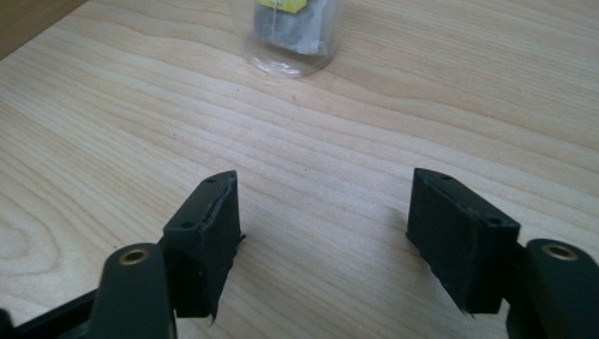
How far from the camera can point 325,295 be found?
0.10 metres

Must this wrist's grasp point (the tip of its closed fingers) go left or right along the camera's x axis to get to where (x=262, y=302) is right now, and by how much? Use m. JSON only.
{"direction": "left", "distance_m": 0.020}

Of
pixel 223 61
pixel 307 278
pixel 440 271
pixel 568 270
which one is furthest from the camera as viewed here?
pixel 223 61

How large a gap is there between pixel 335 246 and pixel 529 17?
0.17m

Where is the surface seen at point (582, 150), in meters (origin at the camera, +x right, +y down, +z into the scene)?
(0.112, -0.007, 0.121)

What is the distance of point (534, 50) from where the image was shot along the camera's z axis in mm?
150

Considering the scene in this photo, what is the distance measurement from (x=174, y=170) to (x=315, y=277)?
69 millimetres

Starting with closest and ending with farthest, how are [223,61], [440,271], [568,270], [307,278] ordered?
[568,270]
[440,271]
[307,278]
[223,61]

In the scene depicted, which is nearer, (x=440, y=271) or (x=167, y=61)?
(x=440, y=271)

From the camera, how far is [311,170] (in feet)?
0.40

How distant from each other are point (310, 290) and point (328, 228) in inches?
0.86

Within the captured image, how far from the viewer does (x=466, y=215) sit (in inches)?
2.63

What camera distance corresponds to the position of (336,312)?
9.4 centimetres

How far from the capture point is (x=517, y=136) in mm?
125

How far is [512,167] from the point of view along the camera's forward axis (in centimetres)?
11.8

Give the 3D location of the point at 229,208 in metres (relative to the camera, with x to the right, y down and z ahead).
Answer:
(-0.018, 0.010, 0.081)

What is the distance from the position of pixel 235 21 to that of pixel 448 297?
159 millimetres

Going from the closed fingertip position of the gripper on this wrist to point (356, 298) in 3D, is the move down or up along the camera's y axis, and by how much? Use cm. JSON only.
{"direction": "down", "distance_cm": 3.4}

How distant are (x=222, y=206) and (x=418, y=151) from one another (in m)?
0.08

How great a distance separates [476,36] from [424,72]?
4.1 centimetres

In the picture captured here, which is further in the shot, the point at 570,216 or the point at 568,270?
the point at 570,216

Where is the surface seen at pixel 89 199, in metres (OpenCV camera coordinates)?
(-0.080, 0.012, 0.117)

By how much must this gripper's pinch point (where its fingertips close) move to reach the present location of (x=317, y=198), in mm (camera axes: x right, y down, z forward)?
(-2, 4, 2)

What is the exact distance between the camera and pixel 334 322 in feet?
0.30

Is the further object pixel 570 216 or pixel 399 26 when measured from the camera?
pixel 399 26

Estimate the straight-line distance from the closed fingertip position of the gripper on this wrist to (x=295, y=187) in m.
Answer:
0.01

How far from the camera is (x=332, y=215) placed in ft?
0.36
